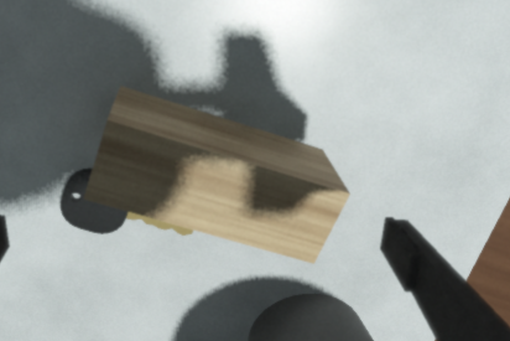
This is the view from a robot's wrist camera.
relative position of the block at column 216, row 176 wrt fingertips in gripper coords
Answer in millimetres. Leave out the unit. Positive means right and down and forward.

+7, -2, +26

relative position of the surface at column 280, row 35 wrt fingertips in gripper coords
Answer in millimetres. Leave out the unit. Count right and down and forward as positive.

+29, -39, +58

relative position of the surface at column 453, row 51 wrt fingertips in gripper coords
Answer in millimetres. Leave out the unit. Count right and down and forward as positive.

+90, -33, +60

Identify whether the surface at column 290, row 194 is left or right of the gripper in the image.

right

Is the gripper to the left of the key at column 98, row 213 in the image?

No.

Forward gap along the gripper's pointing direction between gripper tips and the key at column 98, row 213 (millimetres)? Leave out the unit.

54

